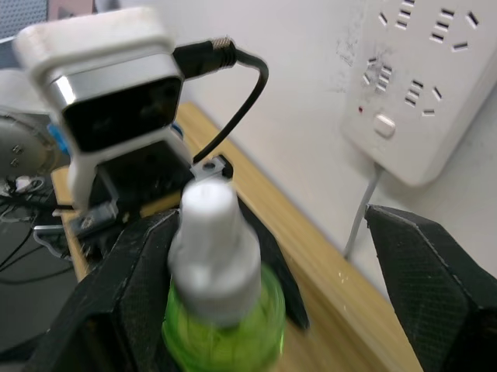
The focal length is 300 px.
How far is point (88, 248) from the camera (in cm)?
12.9
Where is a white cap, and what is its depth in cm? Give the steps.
Position in the image: (214, 253)
Edge pixels: (169, 252), (259, 252)
Size in pixels = 259 - 169 = 90 px
True size ~ 2.7 cm
Depth = focal length * true size / size in pixels = 300 * 2.7 / 90 = 9.0 cm
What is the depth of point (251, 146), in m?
0.519
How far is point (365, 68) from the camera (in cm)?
22.3
